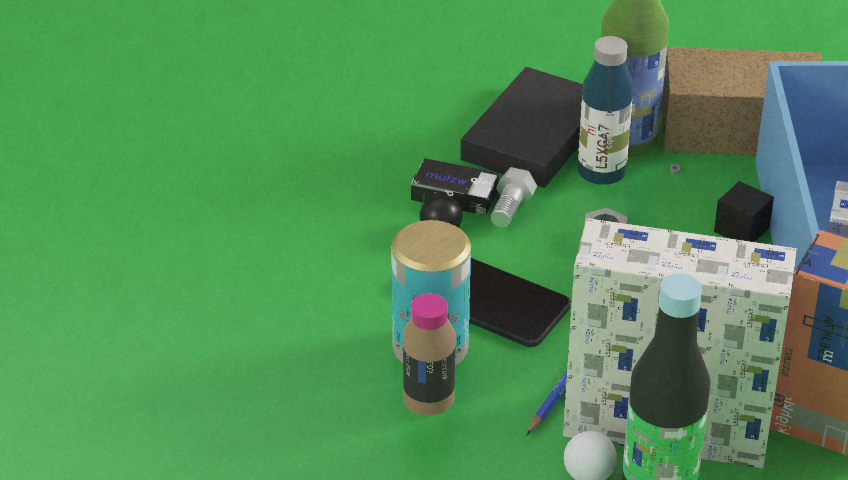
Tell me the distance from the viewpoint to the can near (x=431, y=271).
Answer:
1.66 meters.
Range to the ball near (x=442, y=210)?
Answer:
1.85 meters.
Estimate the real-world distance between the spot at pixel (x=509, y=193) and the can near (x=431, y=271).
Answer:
0.25 meters.
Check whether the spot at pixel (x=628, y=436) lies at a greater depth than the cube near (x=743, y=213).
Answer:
No.
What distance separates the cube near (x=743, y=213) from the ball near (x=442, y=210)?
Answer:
0.28 meters.
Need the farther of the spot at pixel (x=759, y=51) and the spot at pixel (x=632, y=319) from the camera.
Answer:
The spot at pixel (x=759, y=51).
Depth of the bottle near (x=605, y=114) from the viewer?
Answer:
1.88 meters.
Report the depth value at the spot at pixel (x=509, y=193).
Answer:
1.89 meters.
